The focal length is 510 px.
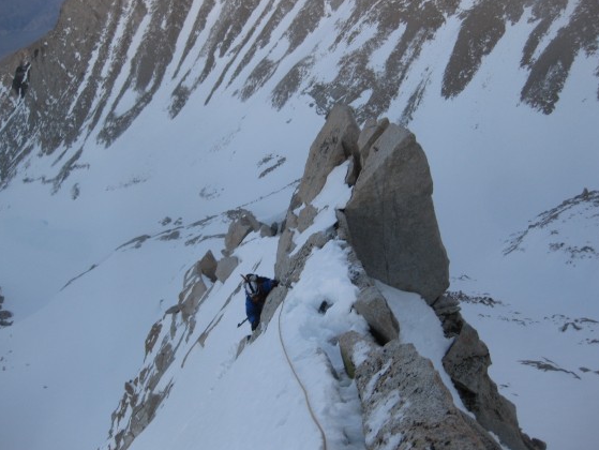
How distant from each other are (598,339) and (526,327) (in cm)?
245

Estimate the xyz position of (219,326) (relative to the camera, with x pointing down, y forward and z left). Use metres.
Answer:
(3.08, 15.53, 2.45)

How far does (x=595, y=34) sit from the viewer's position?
43.0 metres

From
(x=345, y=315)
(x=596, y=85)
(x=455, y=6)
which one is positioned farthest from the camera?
(x=455, y=6)

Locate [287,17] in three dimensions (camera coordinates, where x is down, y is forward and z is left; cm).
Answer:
(-3164, 7730, 180)

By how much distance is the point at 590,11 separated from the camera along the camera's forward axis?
147ft

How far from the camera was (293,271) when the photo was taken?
11184 mm

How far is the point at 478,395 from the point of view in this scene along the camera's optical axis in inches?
333

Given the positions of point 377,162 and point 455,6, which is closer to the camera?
point 377,162

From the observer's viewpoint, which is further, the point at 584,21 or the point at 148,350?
the point at 584,21

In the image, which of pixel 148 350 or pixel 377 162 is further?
pixel 148 350

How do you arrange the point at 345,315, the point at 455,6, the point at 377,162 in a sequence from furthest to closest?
the point at 455,6, the point at 377,162, the point at 345,315

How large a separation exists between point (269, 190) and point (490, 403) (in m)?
44.9

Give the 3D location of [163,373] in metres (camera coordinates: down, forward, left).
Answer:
(5.78, 19.91, 5.30)

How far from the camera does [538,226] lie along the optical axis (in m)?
28.7

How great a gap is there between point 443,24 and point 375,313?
5491 cm

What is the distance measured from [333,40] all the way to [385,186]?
6024 centimetres

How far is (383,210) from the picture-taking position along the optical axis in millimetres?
10211

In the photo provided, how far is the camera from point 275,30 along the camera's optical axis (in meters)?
77.0

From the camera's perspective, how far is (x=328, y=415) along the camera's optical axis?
5635 millimetres

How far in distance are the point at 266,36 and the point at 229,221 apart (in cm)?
4353

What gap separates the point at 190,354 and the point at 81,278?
1336 inches

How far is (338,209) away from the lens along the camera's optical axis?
10518 millimetres
